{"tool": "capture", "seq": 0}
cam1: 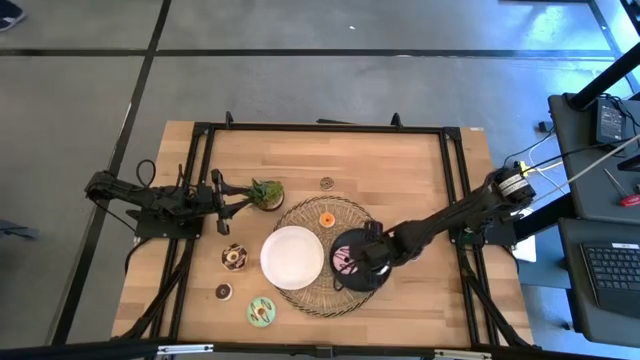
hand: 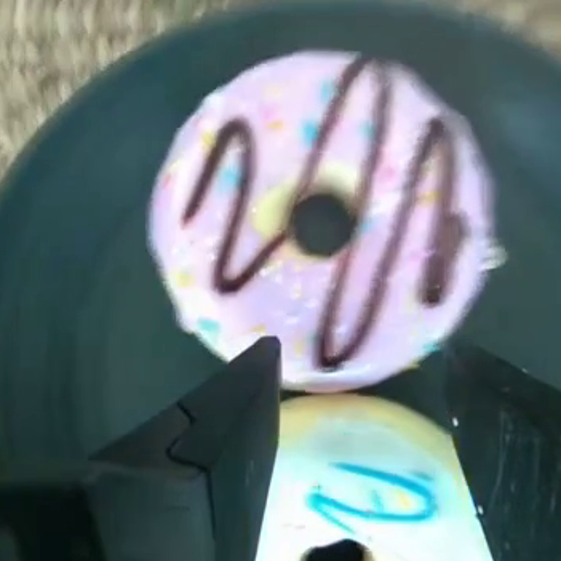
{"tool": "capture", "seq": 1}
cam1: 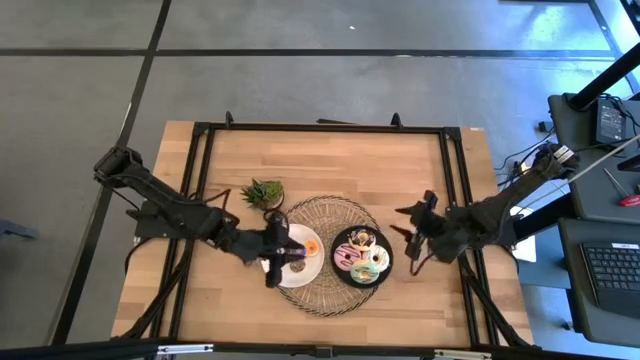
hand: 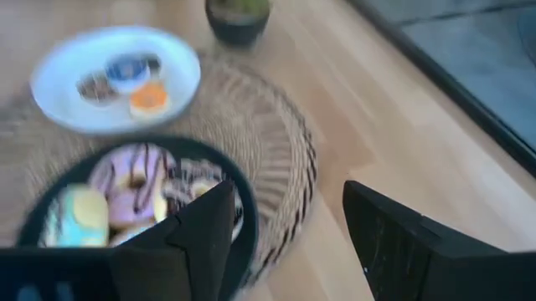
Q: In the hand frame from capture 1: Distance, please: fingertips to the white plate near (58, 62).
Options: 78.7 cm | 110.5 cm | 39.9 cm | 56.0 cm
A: 39.9 cm
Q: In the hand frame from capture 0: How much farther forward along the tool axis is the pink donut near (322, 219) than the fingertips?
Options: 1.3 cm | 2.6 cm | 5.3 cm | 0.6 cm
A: 2.6 cm
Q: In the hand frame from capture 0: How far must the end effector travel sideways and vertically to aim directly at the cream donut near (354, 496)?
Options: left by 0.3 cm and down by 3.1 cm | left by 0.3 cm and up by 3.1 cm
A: left by 0.3 cm and down by 3.1 cm
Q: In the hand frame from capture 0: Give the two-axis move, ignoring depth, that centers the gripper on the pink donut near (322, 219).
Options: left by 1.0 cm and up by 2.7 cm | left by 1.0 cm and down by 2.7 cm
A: left by 1.0 cm and up by 2.7 cm
